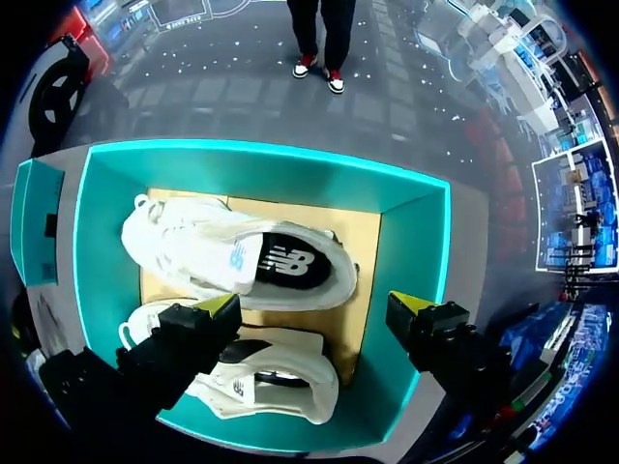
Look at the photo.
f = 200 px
At what distance from the camera does the spot at pixel column 248, row 164 appear? No need to be exact. Tell me briefly.
About 6 inches from the camera.

What's the distance from my viewpoint to the spot at pixel column 347, row 178? No need to be exact. Tell me briefly.
About 6 inches.

What's the distance to the spot at pixel column 400, row 229 from the camera position? No need to be exact. Tell me briefly.
It's about 9 inches away.

So how far away from us is the spot at pixel column 225, row 361 in this picture? No need to be exact. Tell me briefly.
I'd say 6 inches.

Who's closer to the camera, the spot at pixel column 248, row 335 or the spot at pixel column 338, row 213? Tell me briefly.
I'd say the spot at pixel column 248, row 335.

